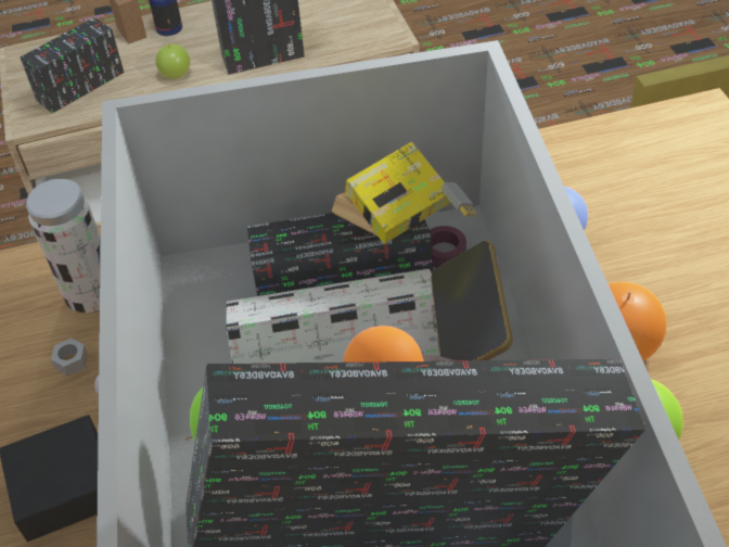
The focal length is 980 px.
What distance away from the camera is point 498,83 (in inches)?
37.77

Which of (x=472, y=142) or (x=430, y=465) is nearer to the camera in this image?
(x=430, y=465)

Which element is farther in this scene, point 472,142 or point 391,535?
point 472,142

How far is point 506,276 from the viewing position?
106.2 centimetres

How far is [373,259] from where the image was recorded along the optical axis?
1.013m

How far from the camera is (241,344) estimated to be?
0.930 m

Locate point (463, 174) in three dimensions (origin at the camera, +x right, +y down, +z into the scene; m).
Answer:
(0.111, -0.111, 1.100)

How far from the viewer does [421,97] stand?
3.307 feet

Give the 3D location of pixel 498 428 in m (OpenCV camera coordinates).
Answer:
(0.084, 0.097, 0.616)

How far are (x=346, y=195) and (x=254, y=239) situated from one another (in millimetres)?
109

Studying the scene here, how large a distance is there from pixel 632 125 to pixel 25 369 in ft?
2.542

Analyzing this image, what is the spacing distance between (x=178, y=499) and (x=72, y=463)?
4.09 inches

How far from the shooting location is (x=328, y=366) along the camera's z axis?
24.32 inches

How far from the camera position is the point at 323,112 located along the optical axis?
1000 millimetres

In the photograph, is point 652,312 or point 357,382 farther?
point 652,312

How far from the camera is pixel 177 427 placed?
37.76 inches

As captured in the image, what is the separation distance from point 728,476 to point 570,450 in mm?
329
